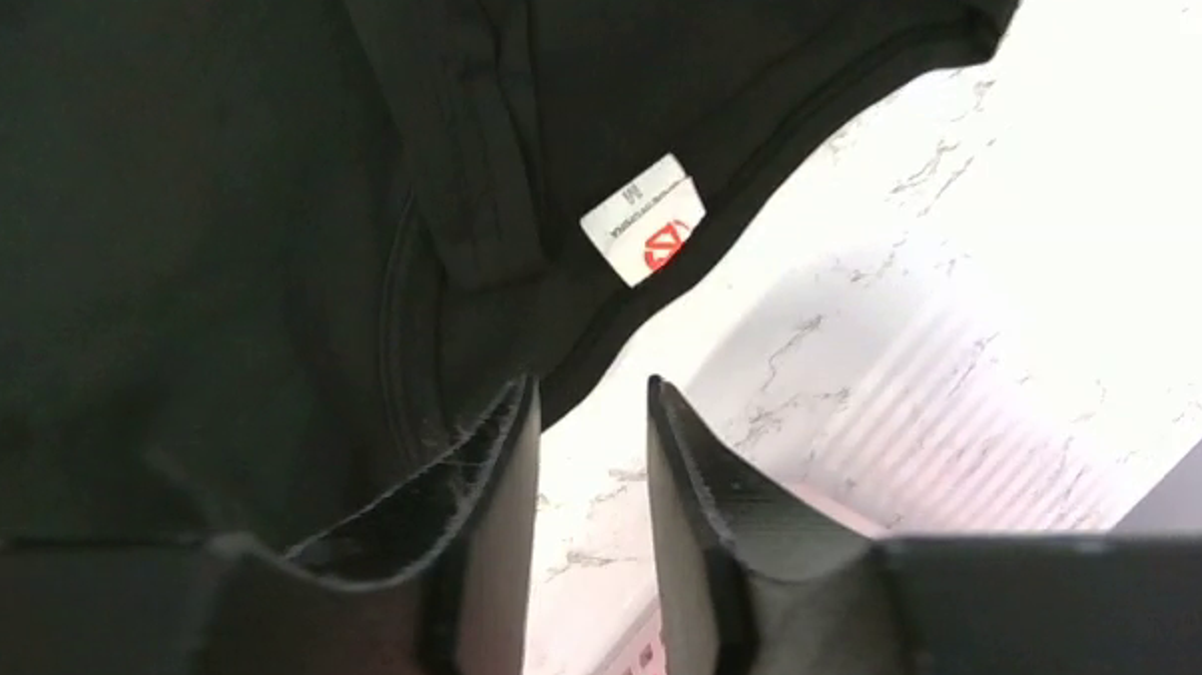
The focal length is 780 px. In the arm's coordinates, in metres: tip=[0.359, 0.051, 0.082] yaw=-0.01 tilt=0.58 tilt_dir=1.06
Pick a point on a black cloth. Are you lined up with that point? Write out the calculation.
Black cloth: pixel (314, 70)
Going straight down, the gripper lands at: (518, 286)
Gap right in the image ≈ -0.045 m
Gap up in the image ≈ 0.058 m
Image right, in the arm's axes = (cos(yaw), sin(yaw)) = (cos(-0.01), sin(-0.01)) = (1.000, -0.010)
Image up, in the arm's axes = (-sin(yaw), cos(yaw)) = (0.010, 1.000)
Move = gap right * image right + gap up * image up = -0.045 * (1.000, -0.010) + 0.058 * (0.010, 1.000) = (-0.044, 0.058) m
Goal = tip + move = (0.359, 0.051) + (-0.044, 0.058) = (0.315, 0.109) m
Distance to move = sqrt((-0.044)^2 + 0.058^2) = 0.073 m
Lined up (within 0.02 m)? 0.073 >= 0.02, so no
